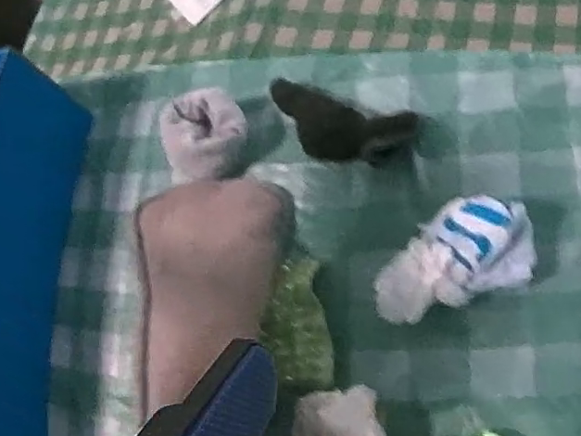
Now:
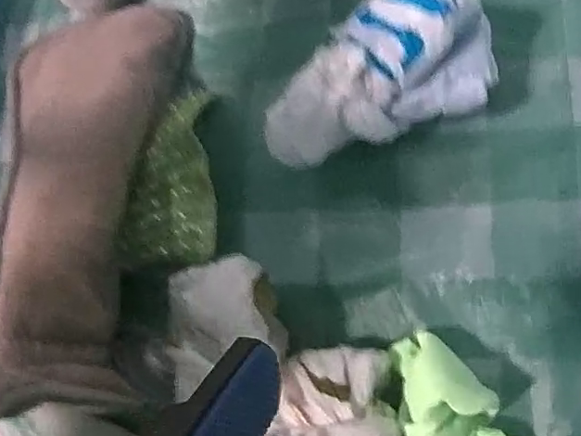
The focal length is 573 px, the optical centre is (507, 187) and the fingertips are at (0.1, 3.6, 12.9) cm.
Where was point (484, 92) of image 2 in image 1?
[529, 272]
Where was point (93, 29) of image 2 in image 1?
[208, 196]
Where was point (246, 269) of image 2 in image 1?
[367, 395]
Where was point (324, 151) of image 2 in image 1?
[421, 315]
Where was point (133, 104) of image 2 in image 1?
[257, 265]
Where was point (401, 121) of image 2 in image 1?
[472, 292]
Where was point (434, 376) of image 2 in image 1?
out of view
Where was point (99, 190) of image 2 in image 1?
[233, 330]
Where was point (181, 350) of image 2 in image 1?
out of view
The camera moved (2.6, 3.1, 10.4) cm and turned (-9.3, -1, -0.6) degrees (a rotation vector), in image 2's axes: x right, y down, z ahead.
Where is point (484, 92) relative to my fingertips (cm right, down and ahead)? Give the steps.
Match in image 1: (529, 272)
Lens distortion: small
Corrected for the turn = (529, 272) rotated by (9.3, 1, 0.6) degrees = (538, 179)
Parallax in y = 179 - 92 = 87 px
Pixels from centre = 179 - 187 = -8 px
Depth = (focal length · move down - pixels from centre · move ahead) / parallax = (573 · 3.1 - (-8) · 10.4) / 87 = (1776.3 - (-83.2)) / 87 = 1859.5 / 87 = 21.4 cm
Right of the camera = (x - centre x) · depth / focal length = (484 - 507) · 21.4 / 573 = -0.9 cm
Down from the camera = (y - centre y) · depth / focal length = (92 - 187) · 21.4 / 573 = -3.5 cm
From the fingertips = (right, down, depth) - fingertips = (-0.9, -3.5, 21.4) - (0.1, 3.6, 12.9) = (-1.0, -7.1, 8.5) cm
Between the fingers? no
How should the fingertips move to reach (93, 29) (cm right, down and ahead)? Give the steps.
Match in image 1: (208, 196)
Lens distortion: too large to triangulate
Depth by eye ≈ 22.7 cm
Right of the camera ≈ -21.1 cm
Down from the camera ≈ -8.1 cm
From the fingertips = (right, down, depth) - fingertips = (-21.1, -8.1, 22.7) - (0.1, 3.6, 12.9) = (-21.2, -11.7, 9.8) cm
Between the fingers? no
